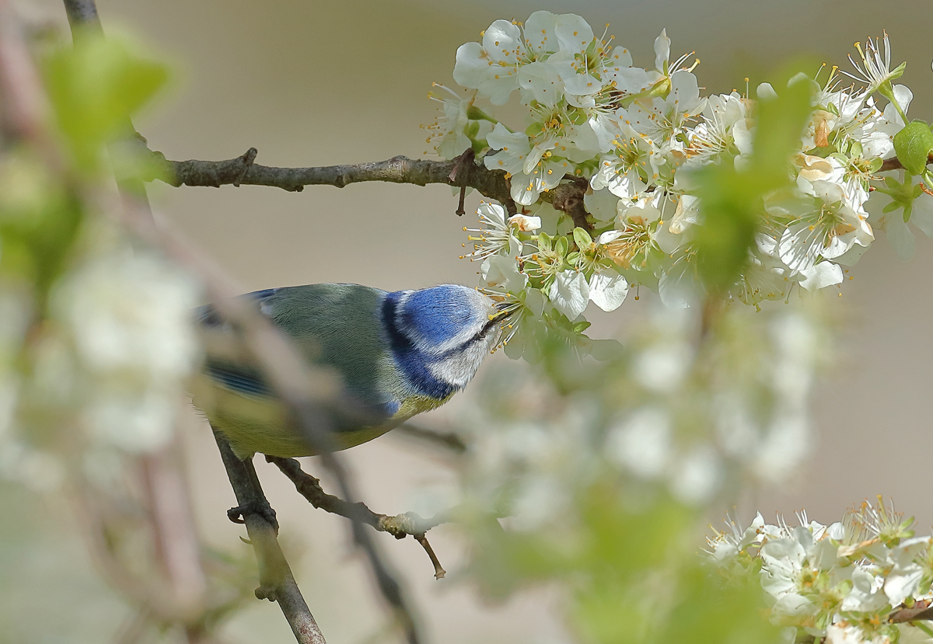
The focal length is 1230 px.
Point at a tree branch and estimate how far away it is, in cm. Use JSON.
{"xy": [337, 175], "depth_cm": 29.8}
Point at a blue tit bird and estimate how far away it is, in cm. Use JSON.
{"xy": [360, 351], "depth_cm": 35.1}
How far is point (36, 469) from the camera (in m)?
0.156
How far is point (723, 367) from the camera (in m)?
0.167
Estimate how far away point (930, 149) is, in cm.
23.6
